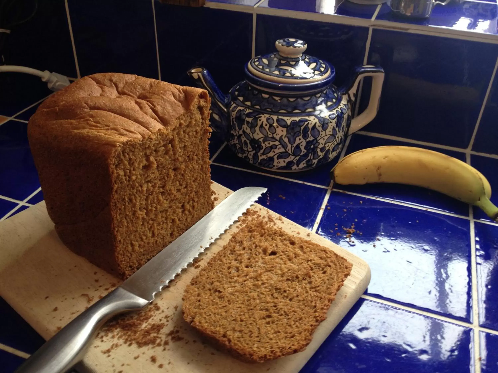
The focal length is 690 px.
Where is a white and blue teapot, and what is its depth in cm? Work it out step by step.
Position in the image: (288, 108)
Edges: (212, 113), (378, 104)
Size in the image = sqrt((378 - 212)**2 + (113 - 104)**2) = 166 px
Physical size ~ 18.1 cm
Distance from the camera = focal length * physical size / size in the image = 690 * 18.1 / 166 = 75.2 cm
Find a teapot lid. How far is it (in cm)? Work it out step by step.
Position in the image: (290, 68)
Edges: (246, 67), (334, 70)
Size in the image = sqrt((334 - 246)**2 + (70 - 67)**2) = 88 px
Physical size ~ 9.5 cm
Distance from the camera = focal length * physical size / size in the image = 690 * 9.5 / 88 = 74.5 cm
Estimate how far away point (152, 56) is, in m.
0.898
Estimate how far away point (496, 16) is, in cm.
80.1
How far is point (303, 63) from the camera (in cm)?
74.8
